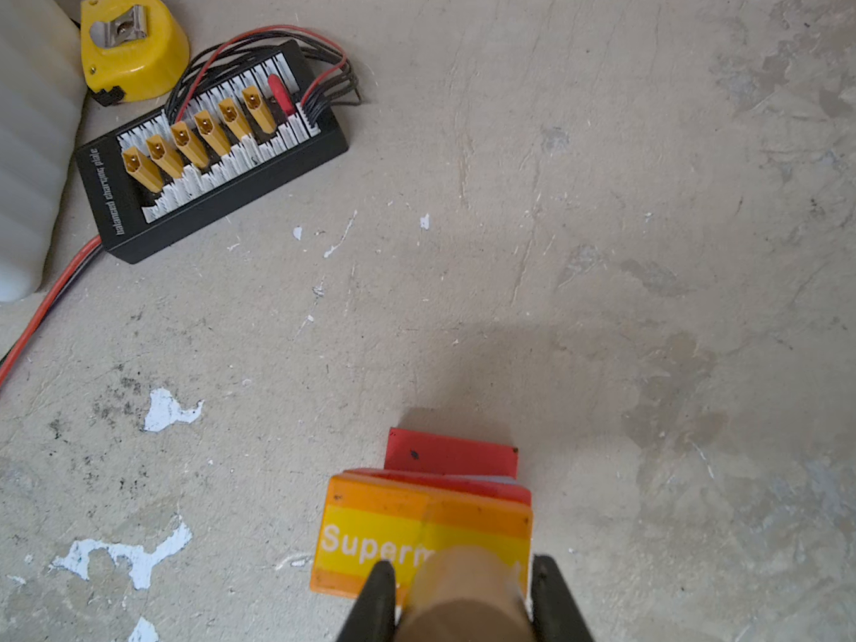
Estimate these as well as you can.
length of the connector board near column 142, row 218: 4.5 in
required jaw opening for the connector board near column 142, row 218: 2.4 in
lens-to-connector board near column 142, row 218 distance: 9.0 in
